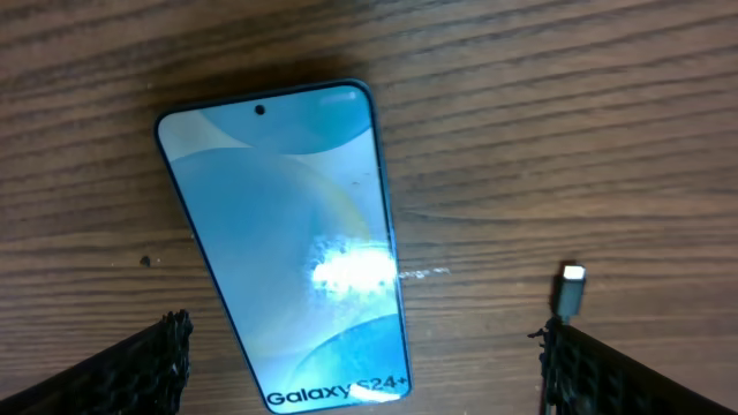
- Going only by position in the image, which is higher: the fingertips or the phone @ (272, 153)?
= The phone @ (272, 153)
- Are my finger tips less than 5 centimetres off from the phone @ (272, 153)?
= No
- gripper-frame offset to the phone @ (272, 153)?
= Left by 3.0 centimetres / up by 3.5 centimetres / forward by 4.5 centimetres
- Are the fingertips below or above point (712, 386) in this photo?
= Above
